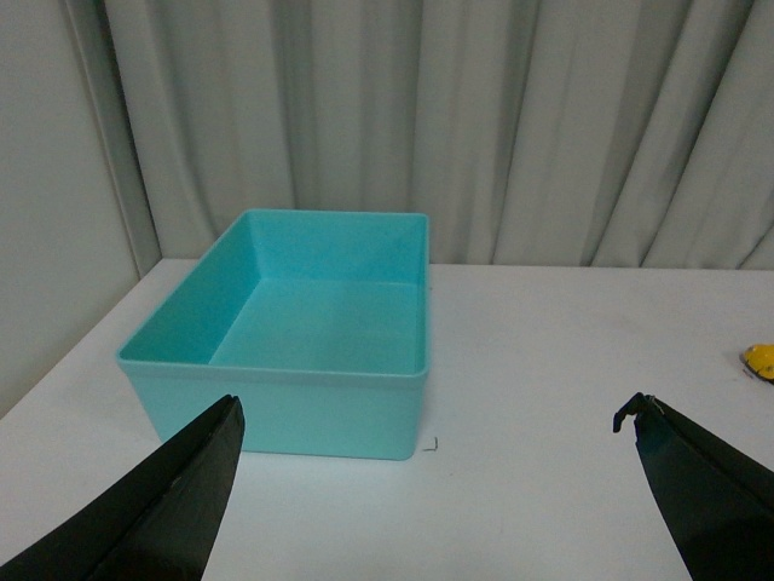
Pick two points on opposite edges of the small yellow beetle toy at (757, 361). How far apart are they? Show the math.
Physical span ≈ 3.5 cm
Endpoints: (757, 344), (757, 377)
Apparent span = 377 - 344 = 33 px
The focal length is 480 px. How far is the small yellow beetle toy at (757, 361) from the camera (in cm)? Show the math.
Distance from the camera = focal length · physical span / apparent span = 480 · 3.5 / 33 = 50.9 cm
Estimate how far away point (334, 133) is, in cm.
59.5
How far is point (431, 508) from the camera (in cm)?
37.1
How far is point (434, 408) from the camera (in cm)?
46.2
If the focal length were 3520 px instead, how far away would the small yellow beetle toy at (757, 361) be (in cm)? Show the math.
Distance from the camera = focal length · physical span / apparent span = 3520 · 3.5 / 33 = 373.3 cm
